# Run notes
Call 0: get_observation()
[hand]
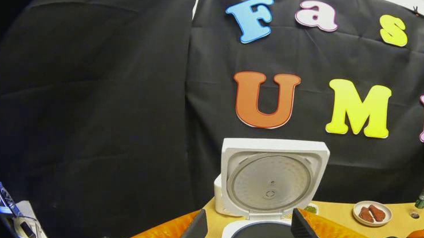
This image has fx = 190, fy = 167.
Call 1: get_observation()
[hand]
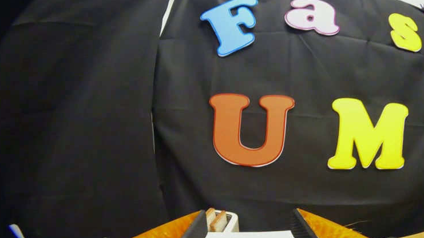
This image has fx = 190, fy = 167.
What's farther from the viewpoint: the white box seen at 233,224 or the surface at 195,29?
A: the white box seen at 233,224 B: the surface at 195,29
B
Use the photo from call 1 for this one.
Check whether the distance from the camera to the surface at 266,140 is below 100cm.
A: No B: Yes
B
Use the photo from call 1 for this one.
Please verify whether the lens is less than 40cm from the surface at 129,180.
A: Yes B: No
B
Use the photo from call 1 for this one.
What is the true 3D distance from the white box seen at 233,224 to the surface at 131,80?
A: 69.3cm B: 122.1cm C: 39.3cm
A
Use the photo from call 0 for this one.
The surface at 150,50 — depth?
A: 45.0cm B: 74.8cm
B
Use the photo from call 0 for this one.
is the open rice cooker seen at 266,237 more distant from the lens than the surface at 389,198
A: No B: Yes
A
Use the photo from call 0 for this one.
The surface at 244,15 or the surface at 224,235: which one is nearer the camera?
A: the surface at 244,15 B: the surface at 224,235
B
